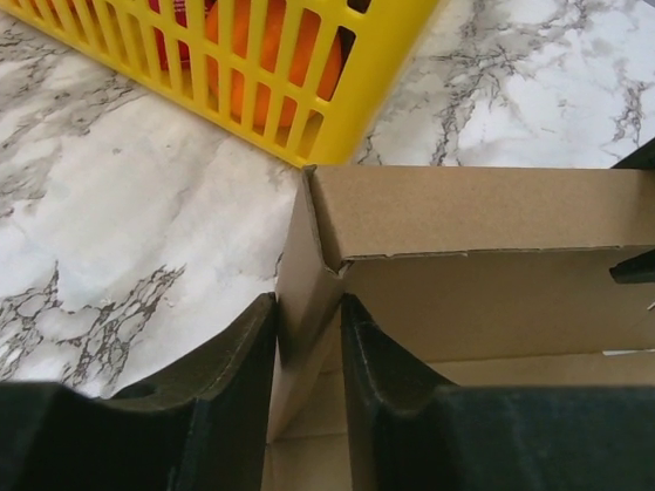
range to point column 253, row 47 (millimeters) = 199
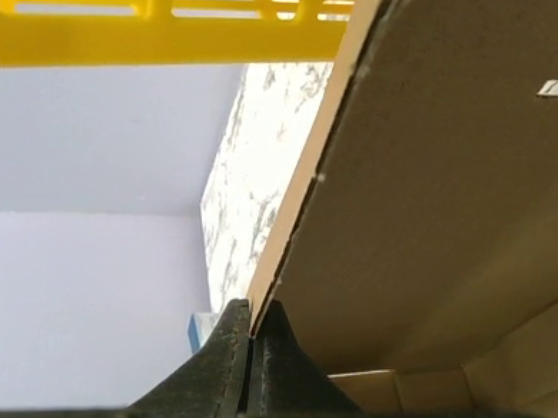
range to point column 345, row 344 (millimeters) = 203
